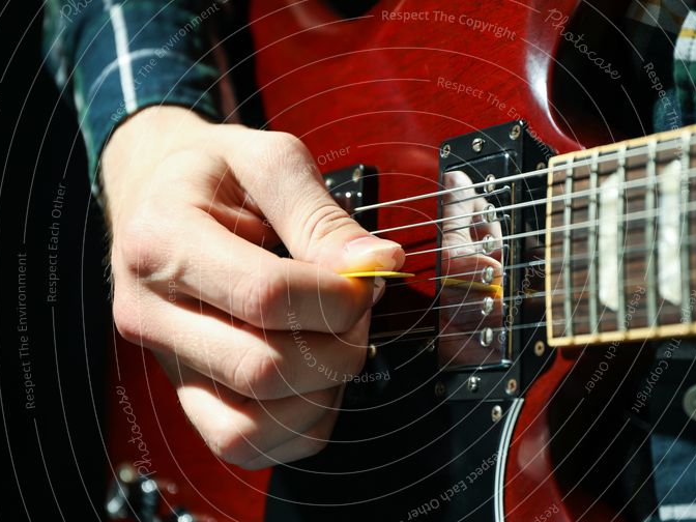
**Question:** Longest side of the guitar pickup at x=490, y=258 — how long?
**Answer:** Approx. 8.8 centimetres

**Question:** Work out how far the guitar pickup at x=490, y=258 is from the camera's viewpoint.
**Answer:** Approx. 41.8 centimetres

